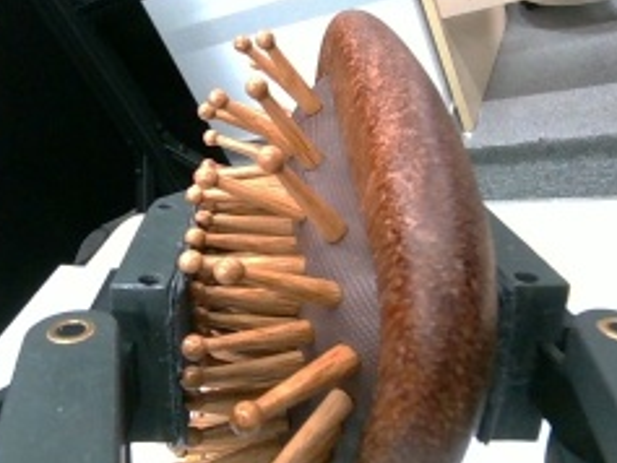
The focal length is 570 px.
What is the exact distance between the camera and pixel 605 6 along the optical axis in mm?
1661

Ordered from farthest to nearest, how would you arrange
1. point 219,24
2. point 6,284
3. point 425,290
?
point 219,24, point 6,284, point 425,290

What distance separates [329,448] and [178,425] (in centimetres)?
2.2

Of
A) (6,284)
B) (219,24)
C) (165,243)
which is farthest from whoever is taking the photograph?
(219,24)

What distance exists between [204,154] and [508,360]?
4.944 ft

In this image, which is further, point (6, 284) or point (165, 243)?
point (6, 284)

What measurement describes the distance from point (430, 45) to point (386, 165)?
1373mm

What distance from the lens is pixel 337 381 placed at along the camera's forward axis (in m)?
0.08

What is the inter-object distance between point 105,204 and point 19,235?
0.853 feet

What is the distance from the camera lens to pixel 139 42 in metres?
1.32

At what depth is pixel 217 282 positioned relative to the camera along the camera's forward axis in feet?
0.29

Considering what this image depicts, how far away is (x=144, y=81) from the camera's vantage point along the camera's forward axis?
139.9 cm

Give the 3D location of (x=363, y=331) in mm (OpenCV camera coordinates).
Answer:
(7, 14, 80)

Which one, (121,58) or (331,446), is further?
(121,58)

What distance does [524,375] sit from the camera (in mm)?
86

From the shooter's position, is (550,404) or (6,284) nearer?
(550,404)

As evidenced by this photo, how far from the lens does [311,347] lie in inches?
3.43

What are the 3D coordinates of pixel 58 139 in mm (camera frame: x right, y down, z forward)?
(-649, -239, 1406)

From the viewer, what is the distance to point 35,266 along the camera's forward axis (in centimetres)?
138.4

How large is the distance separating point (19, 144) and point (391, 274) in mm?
1466

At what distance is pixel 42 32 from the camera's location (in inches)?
52.94

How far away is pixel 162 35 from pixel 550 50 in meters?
1.10

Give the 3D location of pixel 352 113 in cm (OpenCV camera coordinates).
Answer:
(0.6, -1.7, 7.9)
